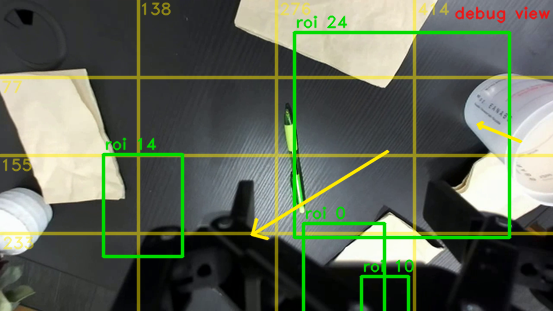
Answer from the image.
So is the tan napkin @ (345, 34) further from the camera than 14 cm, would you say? yes
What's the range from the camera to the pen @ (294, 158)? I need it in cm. 36.8
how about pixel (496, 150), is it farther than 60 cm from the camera no
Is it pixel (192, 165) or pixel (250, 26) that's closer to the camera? pixel (250, 26)
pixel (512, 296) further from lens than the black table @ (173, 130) no
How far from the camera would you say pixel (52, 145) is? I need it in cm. 37.2
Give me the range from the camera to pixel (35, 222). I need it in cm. 39.9
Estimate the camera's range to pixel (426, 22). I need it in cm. 29.6
